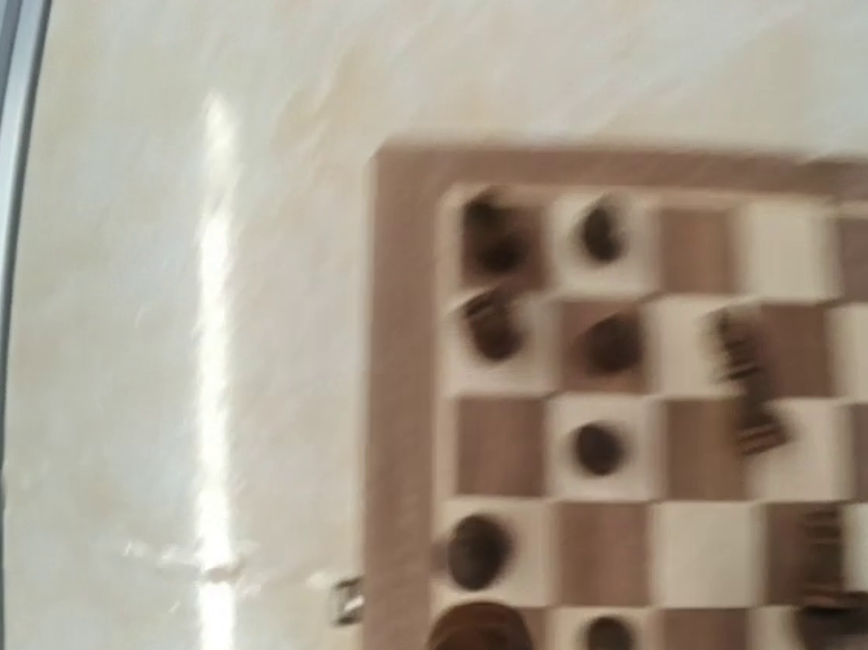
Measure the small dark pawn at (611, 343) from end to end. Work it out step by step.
Actual size ≈ 1.6 cm
Opposite edges: (607, 318), (617, 371)
Apparent size = √((617 - 607)² + (371 - 318)²) = 54 px
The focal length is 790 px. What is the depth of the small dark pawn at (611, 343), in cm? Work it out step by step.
Depth = focal length × actual size / apparent size = 790 × 1.6 / 54 = 23.4 cm
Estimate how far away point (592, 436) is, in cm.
22.7
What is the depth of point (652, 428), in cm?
22.7
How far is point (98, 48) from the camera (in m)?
0.286
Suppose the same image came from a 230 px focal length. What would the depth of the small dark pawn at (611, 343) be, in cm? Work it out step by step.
Depth = focal length × actual size / apparent size = 230 × 1.6 / 54 = 6.8 cm
